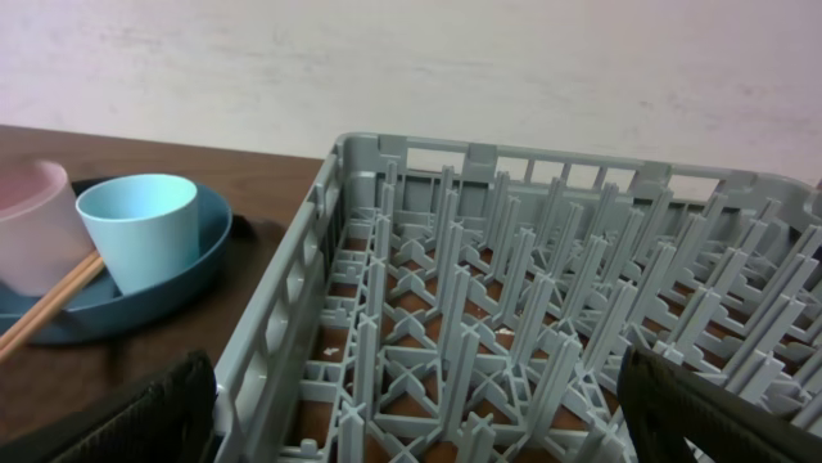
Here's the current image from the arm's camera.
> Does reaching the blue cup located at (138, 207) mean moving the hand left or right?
left
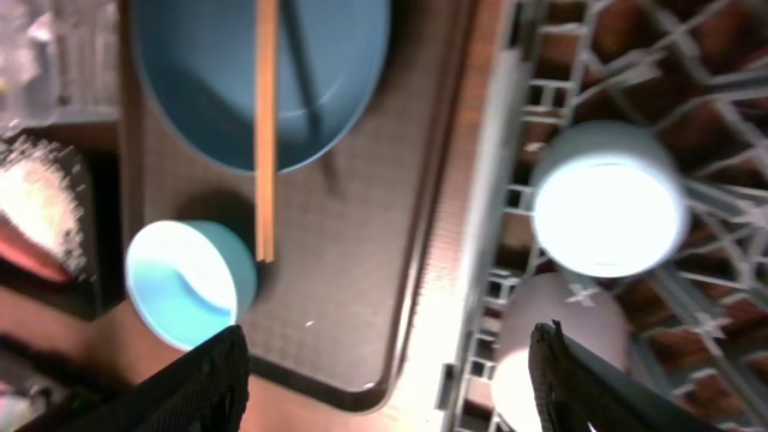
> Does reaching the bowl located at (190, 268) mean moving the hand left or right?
left
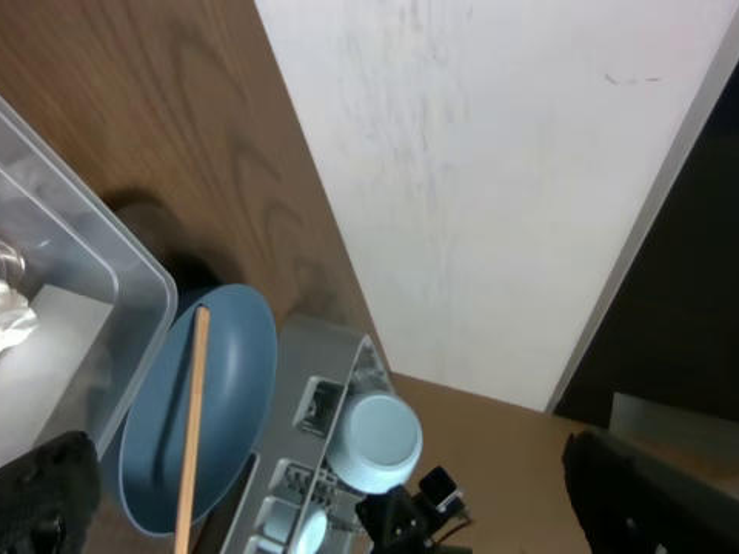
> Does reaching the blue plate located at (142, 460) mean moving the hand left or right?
left
